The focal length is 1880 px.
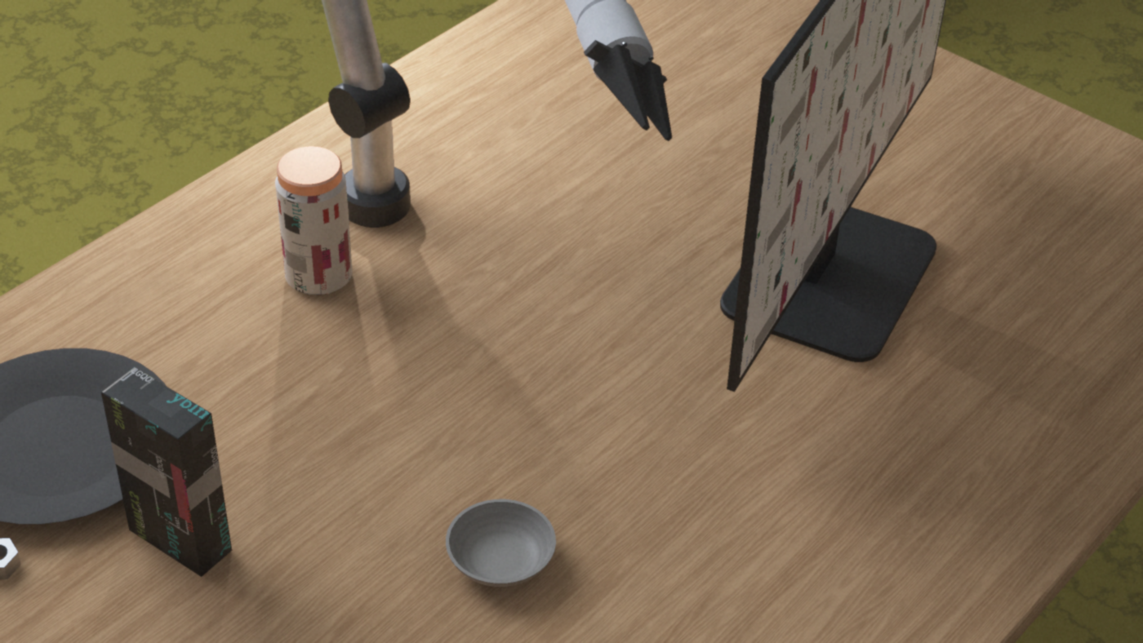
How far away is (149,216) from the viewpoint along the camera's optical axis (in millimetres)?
1979

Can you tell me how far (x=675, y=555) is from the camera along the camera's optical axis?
1.654 m

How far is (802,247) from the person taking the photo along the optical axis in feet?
5.753

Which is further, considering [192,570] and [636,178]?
[636,178]

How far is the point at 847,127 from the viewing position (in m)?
1.758

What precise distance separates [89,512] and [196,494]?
0.142 meters

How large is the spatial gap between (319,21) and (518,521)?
2.025m

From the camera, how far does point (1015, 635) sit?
1.614 metres

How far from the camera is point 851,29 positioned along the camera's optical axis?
5.409ft

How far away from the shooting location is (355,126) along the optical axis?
1.887 metres

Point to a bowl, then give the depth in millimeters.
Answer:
(500, 542), 1655 millimeters

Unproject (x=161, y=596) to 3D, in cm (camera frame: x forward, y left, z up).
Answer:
(160.7, 35.1, -23.5)

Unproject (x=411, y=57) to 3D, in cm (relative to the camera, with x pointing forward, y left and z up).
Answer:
(220.6, 18.8, 31.1)

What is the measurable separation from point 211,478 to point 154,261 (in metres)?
0.426

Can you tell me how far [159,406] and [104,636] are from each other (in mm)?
207

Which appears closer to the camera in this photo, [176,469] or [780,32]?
[176,469]

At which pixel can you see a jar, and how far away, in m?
[313,220], 1.821 m

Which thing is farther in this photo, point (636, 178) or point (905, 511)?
point (636, 178)

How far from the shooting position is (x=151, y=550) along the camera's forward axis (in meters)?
1.644
